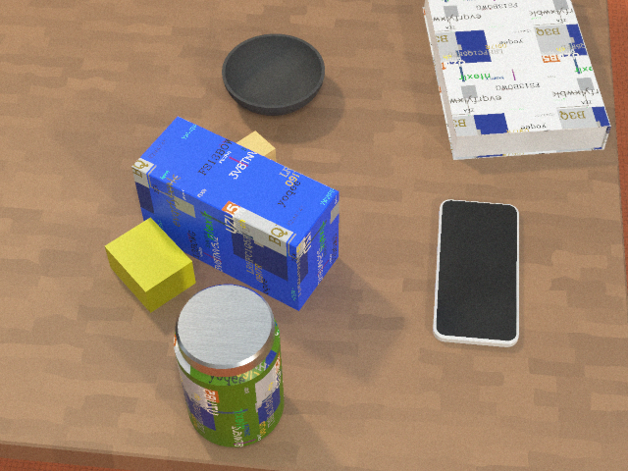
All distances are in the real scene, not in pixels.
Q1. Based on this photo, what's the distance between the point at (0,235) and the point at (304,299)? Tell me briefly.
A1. Approximately 0.273m.

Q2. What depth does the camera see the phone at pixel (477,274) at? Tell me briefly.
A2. Around 0.925m.

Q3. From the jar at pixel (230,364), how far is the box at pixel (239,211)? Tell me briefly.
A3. 0.156m

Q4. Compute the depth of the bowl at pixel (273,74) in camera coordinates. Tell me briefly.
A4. Close to 1.070m.

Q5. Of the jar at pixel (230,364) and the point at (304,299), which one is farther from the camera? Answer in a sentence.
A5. It's the point at (304,299).

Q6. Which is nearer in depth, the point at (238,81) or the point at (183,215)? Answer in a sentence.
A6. That would be the point at (183,215).

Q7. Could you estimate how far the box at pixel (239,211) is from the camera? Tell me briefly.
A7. Estimated at 0.863m.

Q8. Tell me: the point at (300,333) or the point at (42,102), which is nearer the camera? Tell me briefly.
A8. Should be the point at (300,333).

